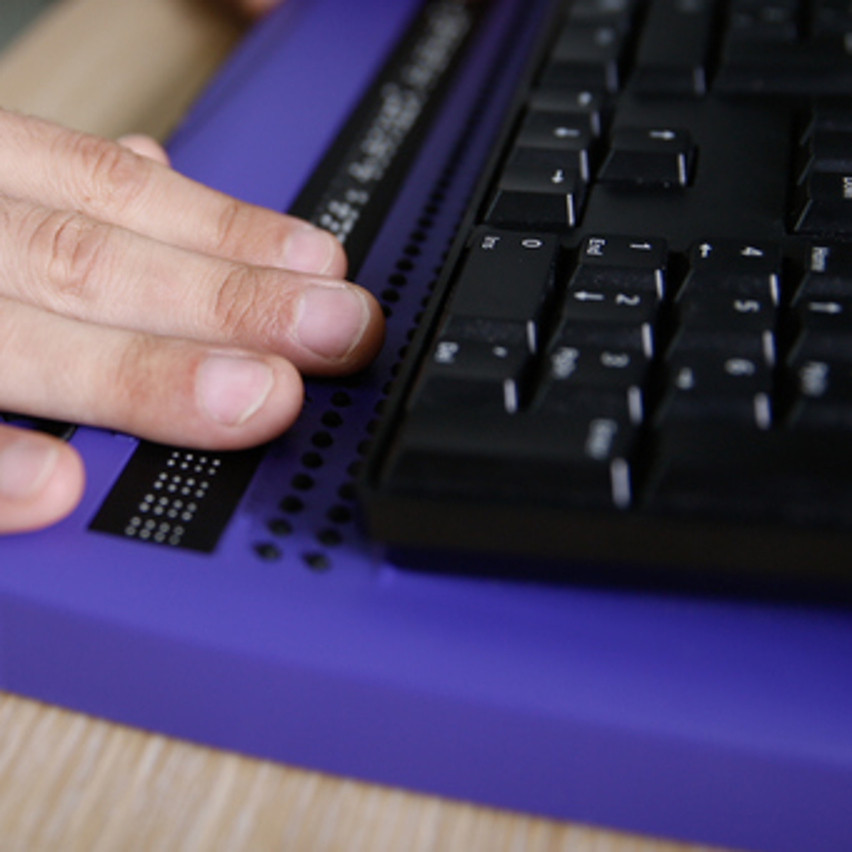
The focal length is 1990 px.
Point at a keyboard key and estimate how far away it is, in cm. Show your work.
Location: (518, 458)
Opposite edges: (396, 450), (630, 465)
Apparent span = sqrt((630 - 396)**2 + (465 - 450)**2) = 234 px
Actual span ~ 3.4 cm
Distance = focal length * actual span / apparent span = 1990 * 3.4 / 234 = 28.9 cm
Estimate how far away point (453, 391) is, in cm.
30.0
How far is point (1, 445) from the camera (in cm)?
30.1
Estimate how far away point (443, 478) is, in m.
0.287
